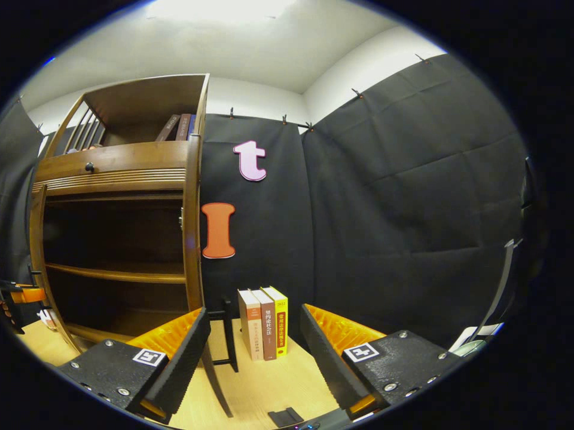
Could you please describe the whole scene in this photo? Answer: A wide, round camera view shows a brown cabinet with open shelves beside black cloth hung along the walls, with two decorative letters on the cloth. Below, a few books stand upright on a light wood-coloured surface. The two jaws of a gripper reach in from the bottom of the view.
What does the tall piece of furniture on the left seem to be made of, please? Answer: Brown wood
Which is nearer to us in this shot, point (273, 92) or point (111, 215)? Answer: point (111, 215)
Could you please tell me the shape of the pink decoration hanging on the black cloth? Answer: It is shaped like a lowercase letter "t".
is point (266, 357) further away than 90 cm from cam
Answer yes or no. Answer: no
Looking at this photo, what's the depth of point (320, 86)? Answer: about 200.9 cm
Is the wooden cabinet at (118, 179) further back in the scene than point (214, 138)? Answer yes or no. Answer: no
